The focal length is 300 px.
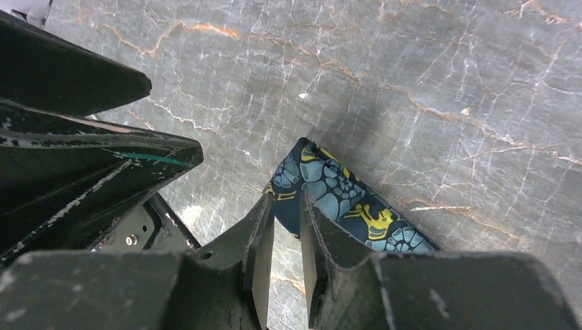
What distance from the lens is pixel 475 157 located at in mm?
170

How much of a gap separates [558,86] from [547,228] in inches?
2.92

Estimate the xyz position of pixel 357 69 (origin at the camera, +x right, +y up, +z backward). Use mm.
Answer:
(46, 65, -200)

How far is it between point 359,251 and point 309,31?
0.182 meters

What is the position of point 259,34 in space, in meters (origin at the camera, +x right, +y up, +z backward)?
(-0.024, 0.105, -0.235)

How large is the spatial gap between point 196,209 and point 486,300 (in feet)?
0.858

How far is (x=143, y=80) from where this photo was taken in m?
0.170

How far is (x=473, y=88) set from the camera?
170 millimetres

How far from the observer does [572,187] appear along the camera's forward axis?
0.495 ft

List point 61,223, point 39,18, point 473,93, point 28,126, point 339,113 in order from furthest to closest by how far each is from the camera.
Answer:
1. point 39,18
2. point 339,113
3. point 473,93
4. point 61,223
5. point 28,126

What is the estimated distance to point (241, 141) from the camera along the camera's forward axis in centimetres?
24.5

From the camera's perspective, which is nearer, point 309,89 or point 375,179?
point 375,179

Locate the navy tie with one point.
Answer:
(336,203)

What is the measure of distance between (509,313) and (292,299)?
215mm

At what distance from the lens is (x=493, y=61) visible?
165 millimetres

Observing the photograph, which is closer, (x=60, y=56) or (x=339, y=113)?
(x=60, y=56)

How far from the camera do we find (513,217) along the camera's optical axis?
16.2 centimetres

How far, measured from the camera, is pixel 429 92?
18.0cm
